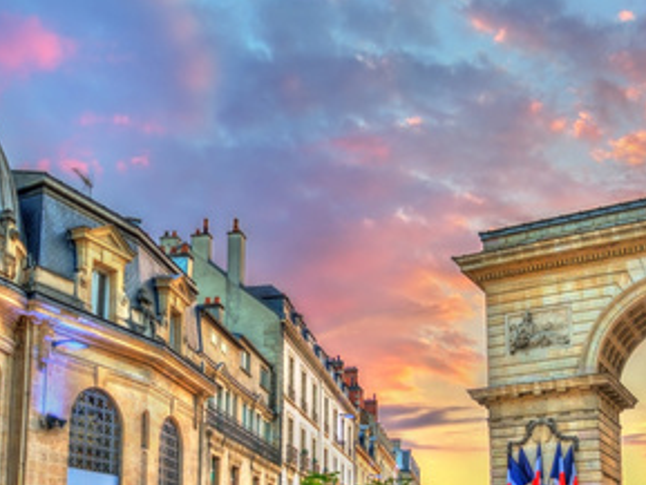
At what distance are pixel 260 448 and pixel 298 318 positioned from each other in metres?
12.1

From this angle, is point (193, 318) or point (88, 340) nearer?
point (88, 340)

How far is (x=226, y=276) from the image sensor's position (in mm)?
49295

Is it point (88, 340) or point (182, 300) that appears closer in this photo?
point (88, 340)

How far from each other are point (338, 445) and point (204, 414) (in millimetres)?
32052

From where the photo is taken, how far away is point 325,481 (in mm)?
28478

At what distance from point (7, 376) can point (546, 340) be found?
611 inches

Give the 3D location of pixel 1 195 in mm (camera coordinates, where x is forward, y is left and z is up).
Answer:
(25229, 7955, 1141)

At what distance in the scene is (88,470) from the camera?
26183 mm

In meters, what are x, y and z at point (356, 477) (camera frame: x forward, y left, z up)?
(70.66, -2.38, -16.62)

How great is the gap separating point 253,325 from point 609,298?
73.0ft

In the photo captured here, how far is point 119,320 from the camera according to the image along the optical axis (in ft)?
92.7

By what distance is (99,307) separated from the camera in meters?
28.1

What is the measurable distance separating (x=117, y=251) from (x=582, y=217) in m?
13.8

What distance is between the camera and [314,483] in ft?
91.7

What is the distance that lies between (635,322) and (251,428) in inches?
739

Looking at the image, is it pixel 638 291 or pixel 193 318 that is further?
pixel 193 318

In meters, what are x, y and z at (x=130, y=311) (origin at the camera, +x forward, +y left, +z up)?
(29.03, 5.51, -2.01)

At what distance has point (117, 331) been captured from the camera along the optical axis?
26.9 metres

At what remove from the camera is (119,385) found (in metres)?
27.5

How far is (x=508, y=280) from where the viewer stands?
3134cm
